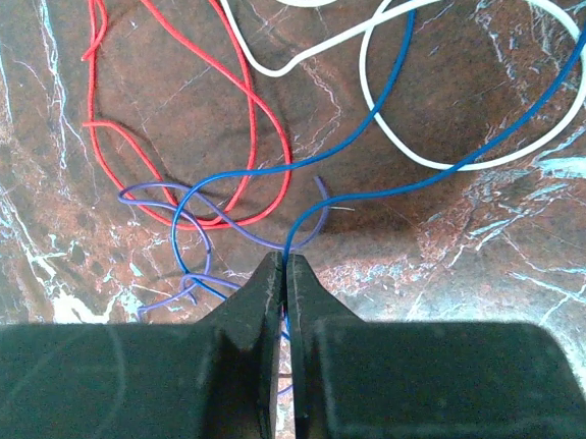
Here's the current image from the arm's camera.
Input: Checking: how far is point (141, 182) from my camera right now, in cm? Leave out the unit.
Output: 19.1
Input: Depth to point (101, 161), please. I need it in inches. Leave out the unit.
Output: 7.6
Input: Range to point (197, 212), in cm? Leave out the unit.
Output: 18.2
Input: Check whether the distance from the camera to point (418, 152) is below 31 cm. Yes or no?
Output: yes
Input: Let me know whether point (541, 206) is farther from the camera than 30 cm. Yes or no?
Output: no
